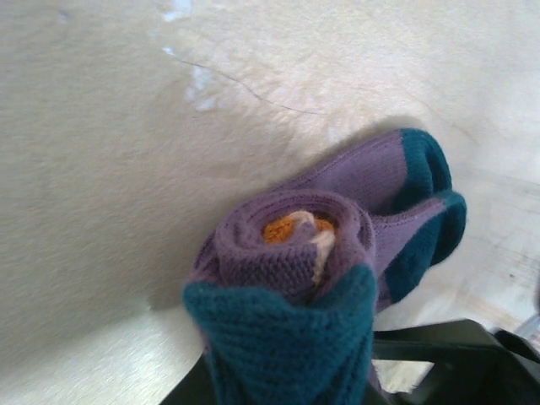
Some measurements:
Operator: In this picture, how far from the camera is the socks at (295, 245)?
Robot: Approximately 7.6cm.
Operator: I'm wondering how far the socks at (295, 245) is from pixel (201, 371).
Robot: About 3.3cm, straight-line.
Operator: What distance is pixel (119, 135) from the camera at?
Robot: Approximately 7.5cm.
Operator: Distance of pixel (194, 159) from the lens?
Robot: 8.7cm or so.
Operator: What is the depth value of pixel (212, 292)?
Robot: 6.8cm or so.
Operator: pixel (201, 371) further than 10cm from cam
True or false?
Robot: false
